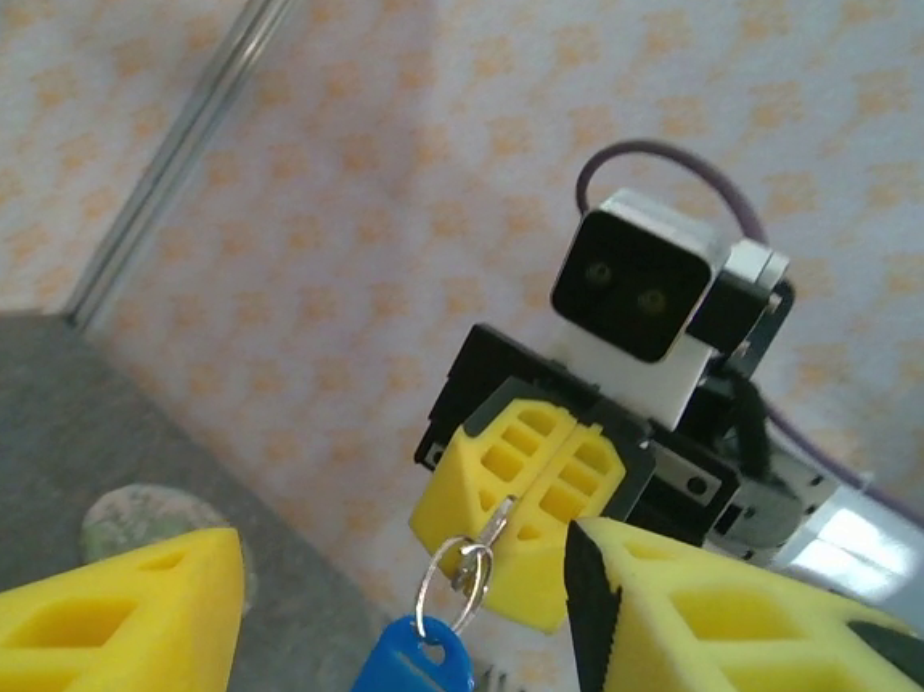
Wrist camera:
### Does the hand's line of travel pass the blue tag seen at (x=400, y=673) at a distance of 2 cm or less? Return a boolean.
false

